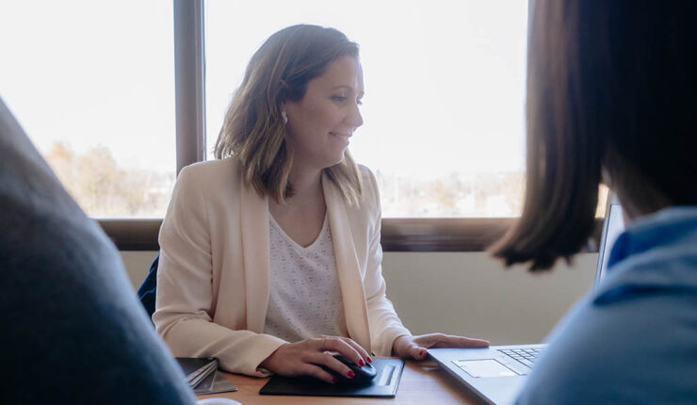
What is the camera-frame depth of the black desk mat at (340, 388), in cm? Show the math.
Opposite edges: (268, 379), (400, 382)
Actual span across the view ~ 21.9 cm
Apparent span = sqrt((400 - 268)**2 + (382 - 379)**2) = 132 px
Focal length ~ 550 px
Depth = focal length * actual span / apparent span = 550 * 21.9 / 132 = 91.2 cm
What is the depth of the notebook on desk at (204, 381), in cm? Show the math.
Opposite edges: (177, 358), (236, 390)
Actual span across the view ~ 12.2 cm
Apparent span = sqrt((236 - 177)**2 + (390 - 358)**2) = 67 px
Depth = focal length * actual span / apparent span = 550 * 12.2 / 67 = 100.1 cm
